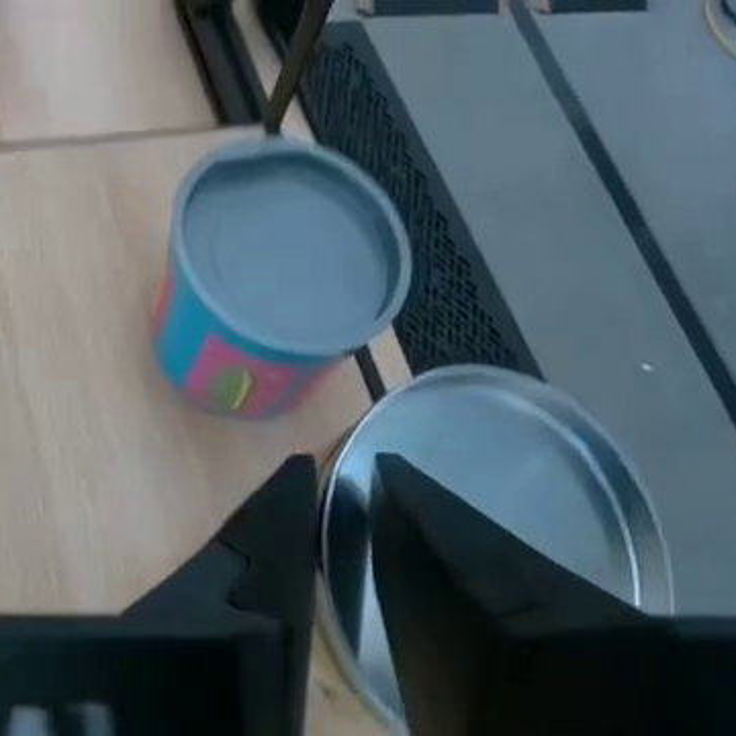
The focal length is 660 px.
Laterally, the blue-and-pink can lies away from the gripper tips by 1.0cm to the left.
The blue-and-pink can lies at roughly 15.7cm from the camera.
